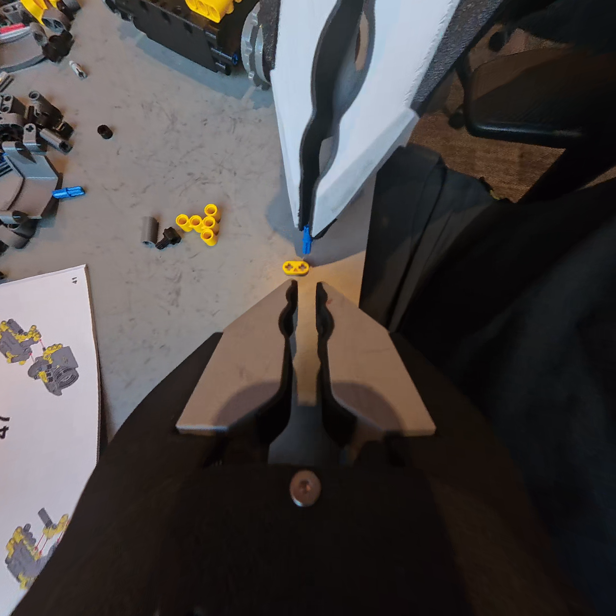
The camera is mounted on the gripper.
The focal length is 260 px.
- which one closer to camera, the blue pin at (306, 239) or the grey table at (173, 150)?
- It's the blue pin.
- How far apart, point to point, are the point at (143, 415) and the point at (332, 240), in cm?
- 13.1 cm
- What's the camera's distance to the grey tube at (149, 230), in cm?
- It's 15.5 cm away.
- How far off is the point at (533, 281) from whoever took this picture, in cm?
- Roughly 14.0 cm.
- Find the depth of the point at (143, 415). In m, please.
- 0.067 m, roughly.
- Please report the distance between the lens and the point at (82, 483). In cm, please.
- 12.8 cm or so.
